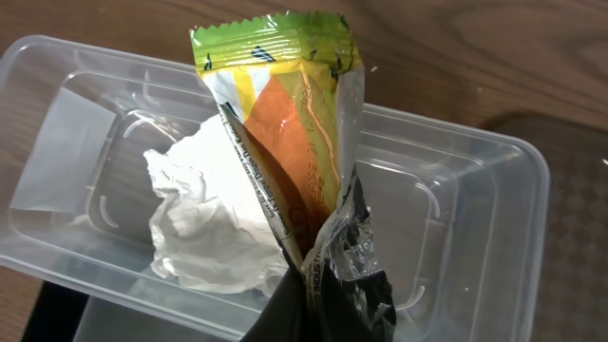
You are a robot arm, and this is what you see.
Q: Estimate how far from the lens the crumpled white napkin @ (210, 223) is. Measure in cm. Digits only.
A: 23.1
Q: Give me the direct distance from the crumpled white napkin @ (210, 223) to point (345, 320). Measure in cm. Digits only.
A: 18.9
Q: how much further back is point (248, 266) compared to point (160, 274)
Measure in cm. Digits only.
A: 2.9
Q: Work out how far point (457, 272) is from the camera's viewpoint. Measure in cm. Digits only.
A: 24.0
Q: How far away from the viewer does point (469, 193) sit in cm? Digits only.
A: 24.4
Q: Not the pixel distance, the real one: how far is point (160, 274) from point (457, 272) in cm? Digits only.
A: 21.4
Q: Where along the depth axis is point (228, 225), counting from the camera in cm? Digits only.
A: 23.1
